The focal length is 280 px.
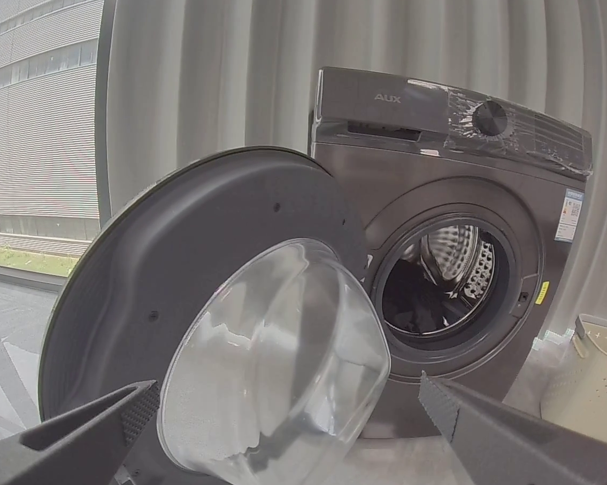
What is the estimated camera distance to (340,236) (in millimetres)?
340

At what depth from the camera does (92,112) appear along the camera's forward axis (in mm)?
890

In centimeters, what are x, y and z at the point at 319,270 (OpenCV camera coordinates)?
(1.7, 2.8, 28.6)

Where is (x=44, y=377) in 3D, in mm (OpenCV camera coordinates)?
(-164, 88, 123)

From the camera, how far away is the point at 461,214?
0.46 meters

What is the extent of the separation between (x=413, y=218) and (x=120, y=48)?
96.9 centimetres

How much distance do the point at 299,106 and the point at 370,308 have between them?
0.66 metres

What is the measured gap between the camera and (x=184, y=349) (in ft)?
0.61

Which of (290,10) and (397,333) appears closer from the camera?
(397,333)

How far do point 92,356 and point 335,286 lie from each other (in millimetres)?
242

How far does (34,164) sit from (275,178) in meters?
1.54

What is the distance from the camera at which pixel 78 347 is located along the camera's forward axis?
0.14 metres

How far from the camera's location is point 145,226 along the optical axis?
15.4 cm

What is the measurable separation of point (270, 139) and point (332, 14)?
1.432ft

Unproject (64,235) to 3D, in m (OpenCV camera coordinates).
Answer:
(-1.219, -0.039, 1.134)

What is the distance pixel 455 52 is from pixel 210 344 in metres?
1.06

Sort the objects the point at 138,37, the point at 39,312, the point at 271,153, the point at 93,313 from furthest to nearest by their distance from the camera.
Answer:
the point at 39,312, the point at 138,37, the point at 271,153, the point at 93,313

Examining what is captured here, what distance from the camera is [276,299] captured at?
0.24 m

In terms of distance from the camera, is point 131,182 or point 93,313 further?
point 131,182

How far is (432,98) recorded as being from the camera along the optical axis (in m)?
0.40

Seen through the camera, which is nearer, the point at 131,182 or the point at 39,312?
the point at 131,182

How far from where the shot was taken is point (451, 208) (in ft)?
1.52

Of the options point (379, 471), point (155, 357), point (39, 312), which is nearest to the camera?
point (155, 357)
